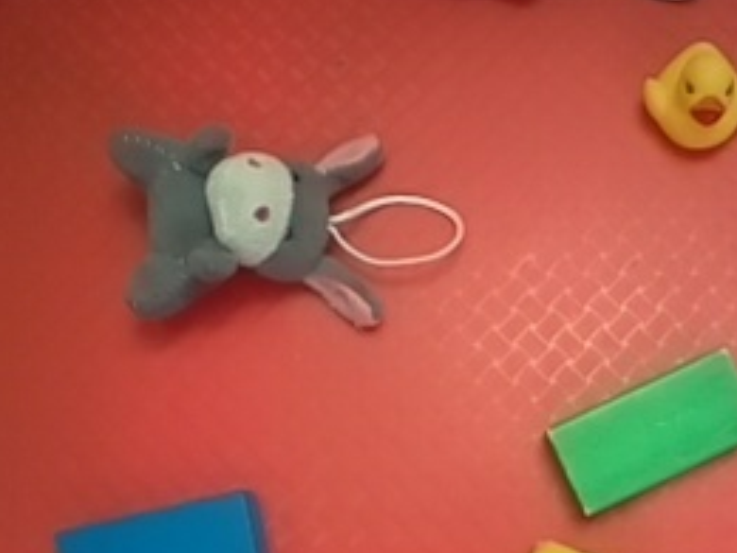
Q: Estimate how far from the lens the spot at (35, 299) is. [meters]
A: 0.321 meters, roughly.
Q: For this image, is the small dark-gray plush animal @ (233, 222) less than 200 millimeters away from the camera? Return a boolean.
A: False
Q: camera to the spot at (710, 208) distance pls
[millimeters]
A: 293 millimeters.
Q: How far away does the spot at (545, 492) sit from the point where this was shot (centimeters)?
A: Roughly 27.6 centimeters from the viewpoint.
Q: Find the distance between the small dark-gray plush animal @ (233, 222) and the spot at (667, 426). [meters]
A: The distance is about 0.138 meters.
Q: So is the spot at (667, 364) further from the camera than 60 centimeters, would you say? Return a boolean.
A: False
